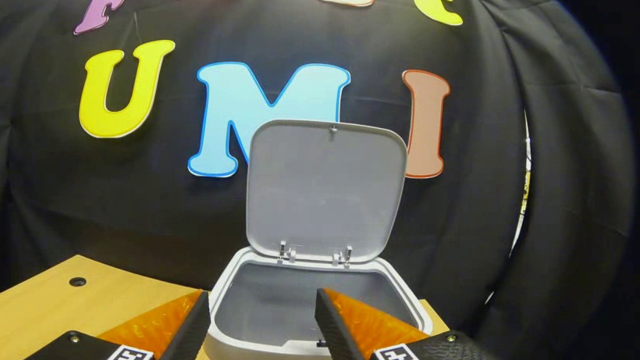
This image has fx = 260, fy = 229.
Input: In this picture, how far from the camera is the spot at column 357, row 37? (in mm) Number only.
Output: 531
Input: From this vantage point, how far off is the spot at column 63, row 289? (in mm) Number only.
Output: 308
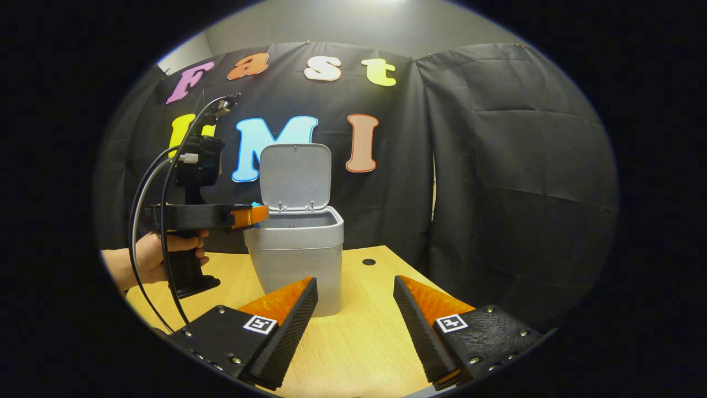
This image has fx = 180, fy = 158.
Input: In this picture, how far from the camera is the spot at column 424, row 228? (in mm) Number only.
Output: 920
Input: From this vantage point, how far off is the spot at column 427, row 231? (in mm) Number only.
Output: 929
